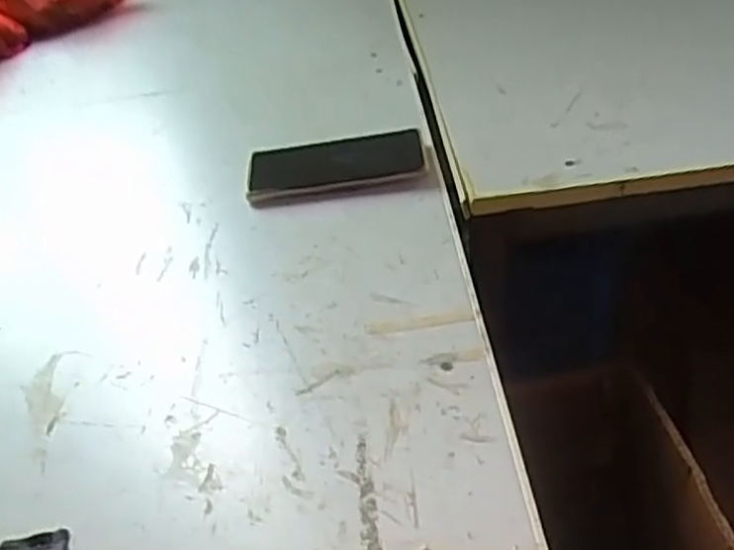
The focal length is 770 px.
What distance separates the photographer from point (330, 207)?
65.3 centimetres

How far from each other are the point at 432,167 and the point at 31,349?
34.7 cm

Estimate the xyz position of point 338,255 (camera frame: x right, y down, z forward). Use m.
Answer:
(-0.022, -0.015, 0.607)

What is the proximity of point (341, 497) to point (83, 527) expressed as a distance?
14.7cm

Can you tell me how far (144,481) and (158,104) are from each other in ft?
1.626

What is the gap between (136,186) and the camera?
722 mm

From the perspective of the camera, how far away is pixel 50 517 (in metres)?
0.444

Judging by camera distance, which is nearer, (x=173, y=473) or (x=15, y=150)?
(x=173, y=473)

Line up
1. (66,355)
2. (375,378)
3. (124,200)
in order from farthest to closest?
1. (124,200)
2. (66,355)
3. (375,378)

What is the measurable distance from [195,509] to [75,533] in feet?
0.221

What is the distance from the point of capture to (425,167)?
0.654 metres

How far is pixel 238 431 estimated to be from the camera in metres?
0.481

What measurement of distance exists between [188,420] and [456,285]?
0.207 meters

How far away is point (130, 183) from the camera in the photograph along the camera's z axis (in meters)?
0.728

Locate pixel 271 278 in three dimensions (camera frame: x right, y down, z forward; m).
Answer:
(-0.073, 0.003, 0.592)

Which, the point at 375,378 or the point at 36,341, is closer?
the point at 375,378

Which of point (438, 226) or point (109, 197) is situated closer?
point (438, 226)

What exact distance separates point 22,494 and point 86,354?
11.7cm

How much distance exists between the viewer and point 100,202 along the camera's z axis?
71.1cm

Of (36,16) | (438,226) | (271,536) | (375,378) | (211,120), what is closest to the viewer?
(271,536)

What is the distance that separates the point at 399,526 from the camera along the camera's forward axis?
41.6 cm

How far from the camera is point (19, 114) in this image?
0.869 metres

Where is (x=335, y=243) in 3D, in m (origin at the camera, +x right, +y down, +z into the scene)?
(-0.025, -0.025, 0.618)
